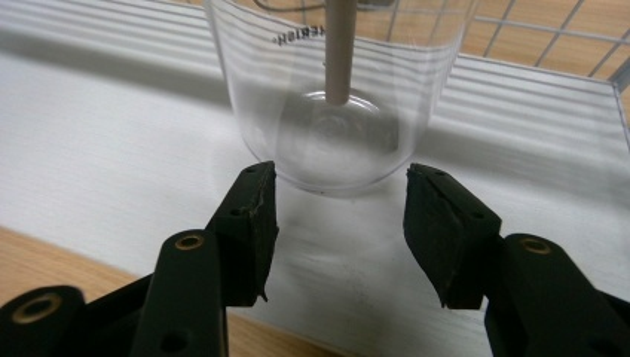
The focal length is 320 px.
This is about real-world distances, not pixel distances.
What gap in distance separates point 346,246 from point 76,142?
0.12 meters

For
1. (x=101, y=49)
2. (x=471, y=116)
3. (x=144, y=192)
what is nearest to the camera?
(x=144, y=192)

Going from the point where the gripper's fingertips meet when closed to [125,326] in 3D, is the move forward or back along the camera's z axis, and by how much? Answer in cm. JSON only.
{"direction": "back", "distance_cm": 5.2}

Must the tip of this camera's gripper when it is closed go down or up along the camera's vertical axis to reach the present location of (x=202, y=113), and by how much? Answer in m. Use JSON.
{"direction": "up", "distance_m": 0.038}

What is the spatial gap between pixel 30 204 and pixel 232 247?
102 millimetres

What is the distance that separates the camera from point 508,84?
0.16m

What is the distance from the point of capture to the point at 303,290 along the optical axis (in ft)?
0.34

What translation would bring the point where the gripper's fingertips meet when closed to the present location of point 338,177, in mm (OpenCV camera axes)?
(0, -9, 9)

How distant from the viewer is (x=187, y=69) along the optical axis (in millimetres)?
166

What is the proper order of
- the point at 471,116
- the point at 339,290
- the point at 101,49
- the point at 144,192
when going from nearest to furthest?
1. the point at 339,290
2. the point at 144,192
3. the point at 471,116
4. the point at 101,49

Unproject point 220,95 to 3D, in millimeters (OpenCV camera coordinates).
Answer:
(-45, -40, 154)

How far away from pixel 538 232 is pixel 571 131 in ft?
0.20

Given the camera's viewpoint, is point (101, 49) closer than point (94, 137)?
No

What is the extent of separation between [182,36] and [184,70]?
0.03 metres

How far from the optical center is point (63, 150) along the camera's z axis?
5.42 inches

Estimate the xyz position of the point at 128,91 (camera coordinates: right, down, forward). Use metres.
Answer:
(-0.091, -0.043, 0.157)

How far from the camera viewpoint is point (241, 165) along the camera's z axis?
0.434ft

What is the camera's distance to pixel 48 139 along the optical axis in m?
0.14

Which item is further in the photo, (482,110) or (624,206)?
(482,110)

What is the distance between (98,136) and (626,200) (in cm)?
21.8

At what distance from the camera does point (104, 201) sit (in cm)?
12.4

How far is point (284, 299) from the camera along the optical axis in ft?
0.34

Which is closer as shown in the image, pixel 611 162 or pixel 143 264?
pixel 143 264

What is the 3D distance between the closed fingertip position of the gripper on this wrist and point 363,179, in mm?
17

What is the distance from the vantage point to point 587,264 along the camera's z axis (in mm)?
109

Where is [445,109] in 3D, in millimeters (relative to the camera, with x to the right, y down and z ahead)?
(61, -33, 149)
